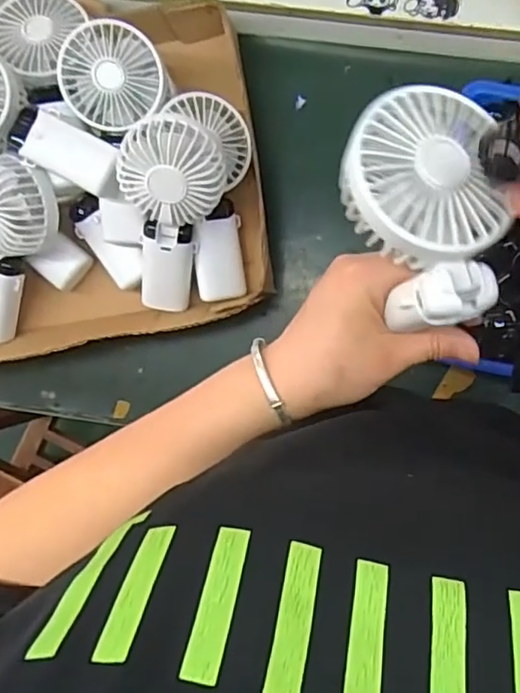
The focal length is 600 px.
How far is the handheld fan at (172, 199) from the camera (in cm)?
53.8
